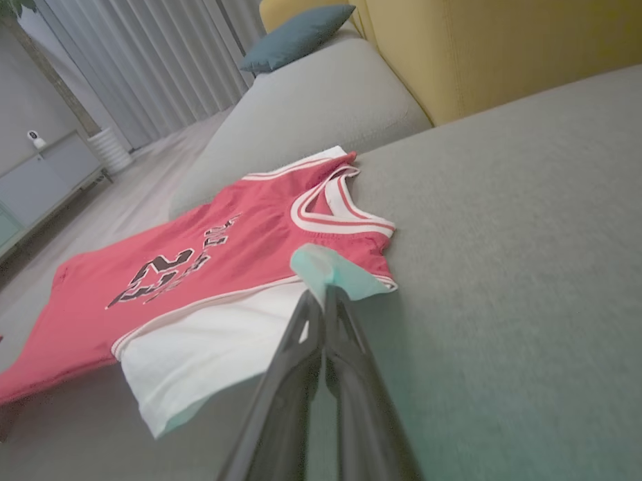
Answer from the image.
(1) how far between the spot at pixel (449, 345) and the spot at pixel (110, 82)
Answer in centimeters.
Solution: 450.2 centimeters.
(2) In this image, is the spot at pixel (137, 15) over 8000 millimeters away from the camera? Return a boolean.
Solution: False
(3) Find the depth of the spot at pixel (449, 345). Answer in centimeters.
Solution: 18.1 centimeters.
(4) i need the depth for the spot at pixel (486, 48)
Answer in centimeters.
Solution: 47.5 centimeters.
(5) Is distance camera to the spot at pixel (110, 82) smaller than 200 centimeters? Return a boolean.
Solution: False
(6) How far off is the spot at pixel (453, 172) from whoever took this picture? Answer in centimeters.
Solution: 30.7 centimeters.
